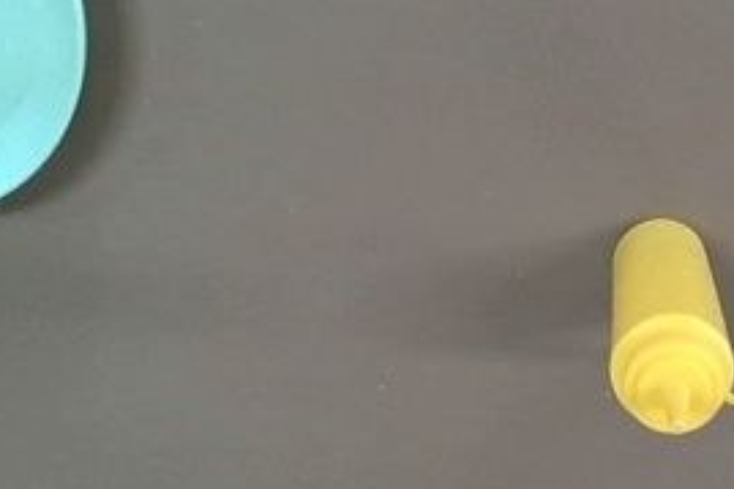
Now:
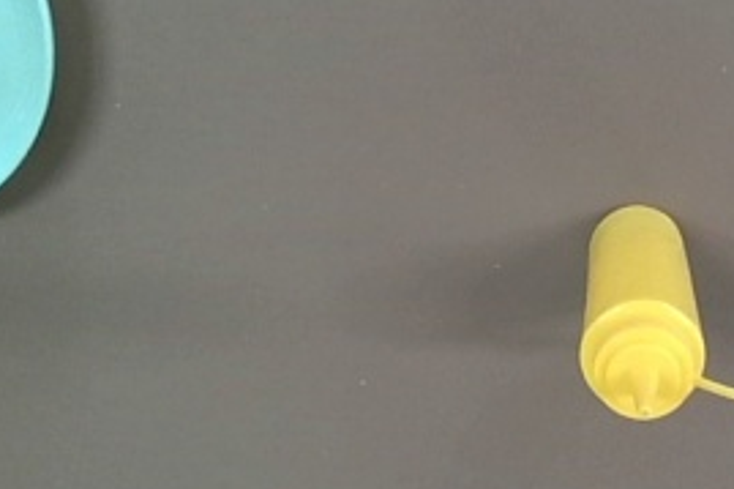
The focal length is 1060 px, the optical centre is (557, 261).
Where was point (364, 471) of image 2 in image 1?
[378, 475]
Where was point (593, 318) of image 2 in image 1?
[624, 331]
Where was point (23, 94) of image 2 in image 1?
[52, 89]
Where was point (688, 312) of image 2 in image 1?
[718, 327]
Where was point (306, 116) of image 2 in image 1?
[335, 119]
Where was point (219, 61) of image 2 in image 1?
[250, 62]
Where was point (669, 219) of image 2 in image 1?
[694, 233]
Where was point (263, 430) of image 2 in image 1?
[278, 432]
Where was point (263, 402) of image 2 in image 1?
[280, 404]
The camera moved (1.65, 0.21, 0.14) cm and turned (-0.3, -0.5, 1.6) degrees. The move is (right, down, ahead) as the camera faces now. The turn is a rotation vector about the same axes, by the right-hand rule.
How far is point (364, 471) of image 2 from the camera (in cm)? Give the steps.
Match in image 1: (378, 475)
Lens distortion: small
Without the rotation = (378, 475) rotated by (0.3, 0.5, -1.6) degrees = (394, 474)
Shift in x = 394 - 364 = 30 px
Pixels from centre = 394 - 557 = -163 px
Depth = (focal length * move right - pixels from centre * move ahead) / shift = (1060 * 1.65 - (-163) * 0.14) / 30 = (1749 - (-22.82)) / 30 = 1771.82 / 30 = 59.1 cm
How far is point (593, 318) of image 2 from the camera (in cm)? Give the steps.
Match in image 1: (624, 331)
Lens distortion: small
Without the rotation = (624, 331) rotated by (0.3, 0.5, -1.6) degrees = (635, 323)
Shift in x = 635 - 593 = 42 px
Pixels from centre = 635 - 557 = 78 px
Depth = (focal length * move right - pixels from centre * move ahead) / shift = (1060 * 1.65 - 78 * 0.14) / 42 = (1749 - 10.92) / 42 = 1738.08 / 42 = 41.4 cm
